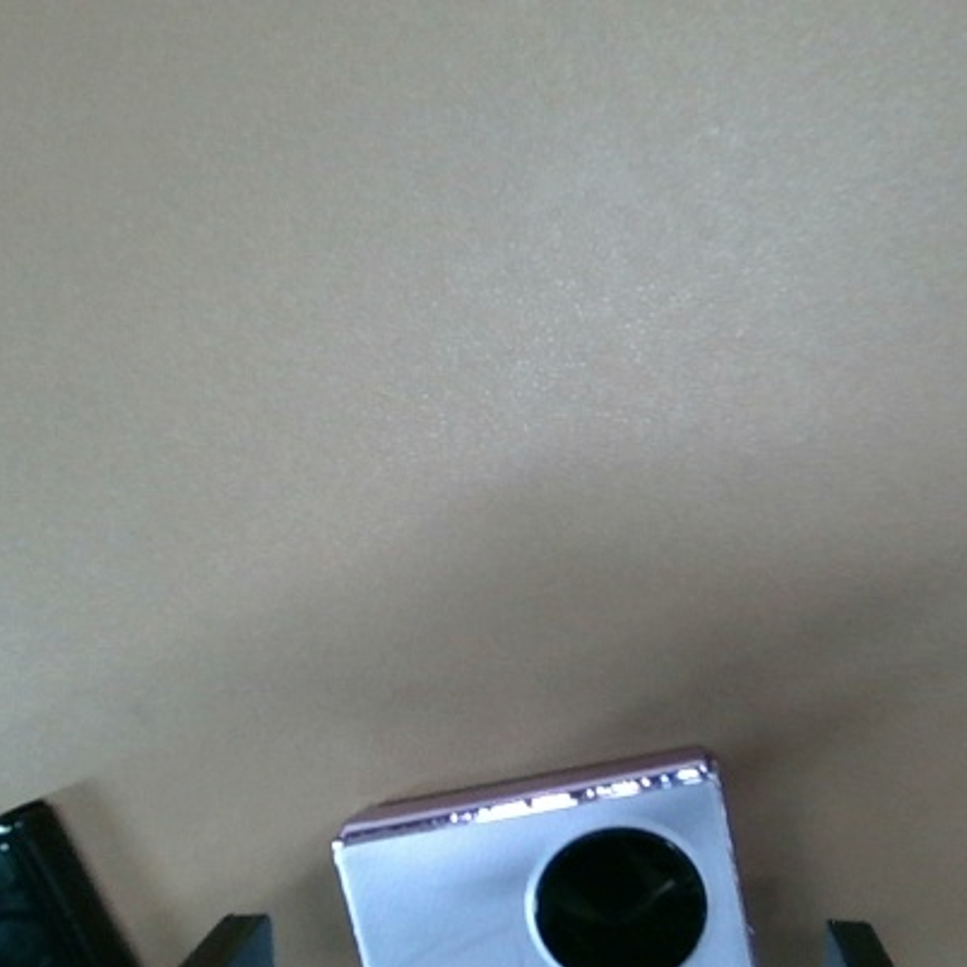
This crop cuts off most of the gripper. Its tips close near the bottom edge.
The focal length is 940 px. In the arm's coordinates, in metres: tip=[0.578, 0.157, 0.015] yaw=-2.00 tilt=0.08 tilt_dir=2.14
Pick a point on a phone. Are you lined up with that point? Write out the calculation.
Phone: at (549, 920)
Where the gripper would land: (556, 907)
Offset right in the picture ≈ -0.002 m
Offset up in the picture ≈ -0.002 m
Picture right, in the arm's axes = (cos(yaw), sin(yaw)) = (cos(-2.00), sin(-2.00)) = (-0.416, -0.909)
Picture up, in the arm's axes = (-sin(yaw), cos(yaw)) = (0.909, -0.416)
Move = offset right × picture right + offset up × picture up = -0.002 × (-0.416, -0.909) + (-0.002) × (0.909, -0.416) = (-0.001, 0.003) m
Target = tip + move = (0.578, 0.157) + (-0.001, 0.003) = (0.577, 0.160) m
Distance to move = √((-0.001)² + 0.003²) = 0.003 m
Lined up (within 0.02 m)? 0.003 < 0.02, so yes
